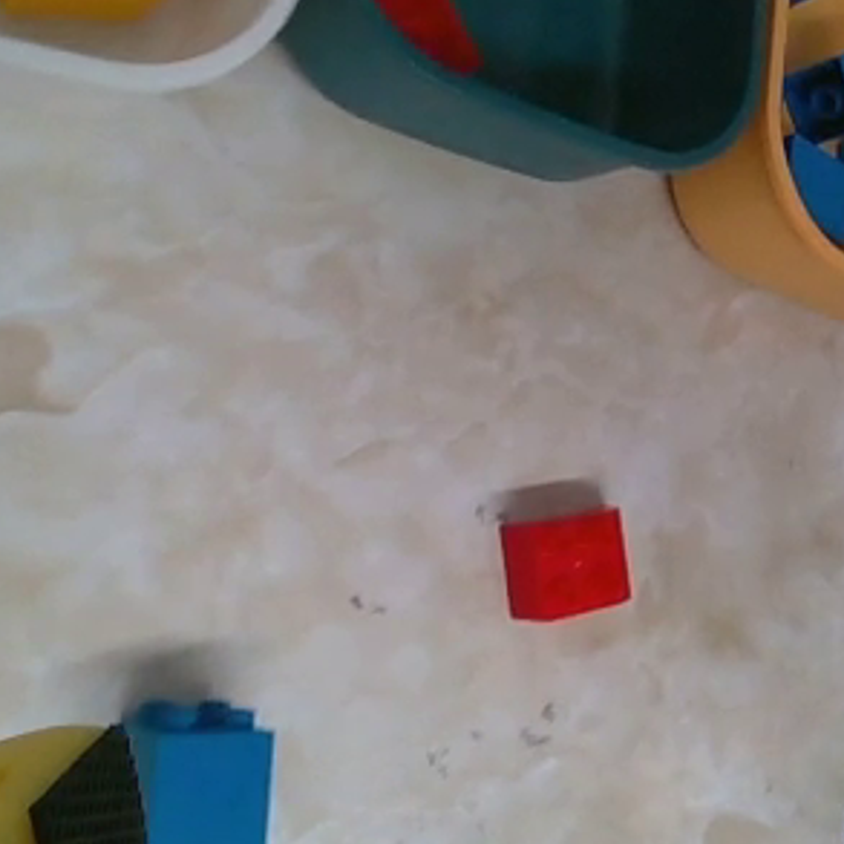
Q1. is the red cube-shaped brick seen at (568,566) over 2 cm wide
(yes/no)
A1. yes

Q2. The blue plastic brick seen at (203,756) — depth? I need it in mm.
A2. 283 mm

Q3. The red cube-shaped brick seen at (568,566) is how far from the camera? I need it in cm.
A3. 37 cm

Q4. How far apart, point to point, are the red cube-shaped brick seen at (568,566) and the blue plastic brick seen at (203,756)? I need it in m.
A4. 0.14 m

